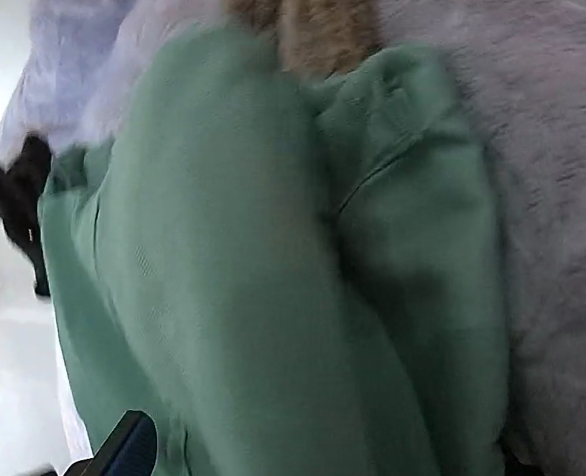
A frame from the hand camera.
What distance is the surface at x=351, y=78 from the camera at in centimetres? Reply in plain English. Its depth is about 8.9 cm.
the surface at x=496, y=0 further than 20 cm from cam No
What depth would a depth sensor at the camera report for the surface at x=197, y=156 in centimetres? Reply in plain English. Roughly 7.2 cm from the viewpoint.
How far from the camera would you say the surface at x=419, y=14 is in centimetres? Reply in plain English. Roughly 8.7 cm.
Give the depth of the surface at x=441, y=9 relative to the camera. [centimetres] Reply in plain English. 8.2 cm or so.
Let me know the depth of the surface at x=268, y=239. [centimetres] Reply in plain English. It's roughly 6.7 cm from the lens.
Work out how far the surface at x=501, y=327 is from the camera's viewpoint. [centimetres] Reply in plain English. Close to 6.8 cm.
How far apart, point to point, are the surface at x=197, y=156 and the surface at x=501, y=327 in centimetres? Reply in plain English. Around 5.8 cm, point to point.
